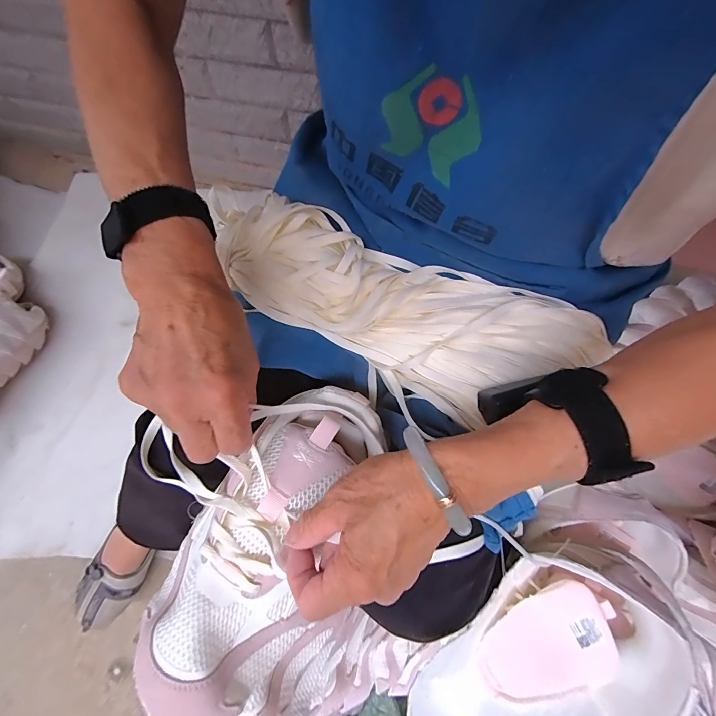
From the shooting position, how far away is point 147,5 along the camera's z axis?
0.758 ft

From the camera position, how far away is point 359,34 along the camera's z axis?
0.20 metres

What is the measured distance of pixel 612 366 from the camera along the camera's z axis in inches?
8.04

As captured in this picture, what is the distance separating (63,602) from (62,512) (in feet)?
0.48

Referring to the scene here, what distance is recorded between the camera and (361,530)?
193 millimetres

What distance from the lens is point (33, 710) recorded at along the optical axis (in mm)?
591

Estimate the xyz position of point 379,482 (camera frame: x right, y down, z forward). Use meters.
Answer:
(0.012, 0.068, 0.200)

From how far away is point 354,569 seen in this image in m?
0.19

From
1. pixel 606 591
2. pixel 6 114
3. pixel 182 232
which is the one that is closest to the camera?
pixel 182 232

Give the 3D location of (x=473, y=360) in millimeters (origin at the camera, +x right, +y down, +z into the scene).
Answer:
(94, 2, 298)

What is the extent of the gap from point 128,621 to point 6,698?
8.32 inches

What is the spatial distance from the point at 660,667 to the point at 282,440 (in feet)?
1.18

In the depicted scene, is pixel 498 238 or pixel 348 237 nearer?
pixel 498 238

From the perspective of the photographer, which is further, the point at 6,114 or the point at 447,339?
the point at 6,114

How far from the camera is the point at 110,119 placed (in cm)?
21.6

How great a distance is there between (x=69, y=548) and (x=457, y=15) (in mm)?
885

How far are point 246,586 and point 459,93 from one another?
1.098ft

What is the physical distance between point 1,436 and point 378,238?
32.33 inches

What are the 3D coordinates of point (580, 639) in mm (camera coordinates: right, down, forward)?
(200, 253, 329)

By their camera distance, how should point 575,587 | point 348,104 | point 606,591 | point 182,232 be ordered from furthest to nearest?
point 606,591 → point 575,587 → point 348,104 → point 182,232

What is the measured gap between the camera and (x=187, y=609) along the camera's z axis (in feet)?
0.78

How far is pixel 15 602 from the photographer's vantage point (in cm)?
63.7

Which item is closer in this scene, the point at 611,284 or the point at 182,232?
the point at 182,232
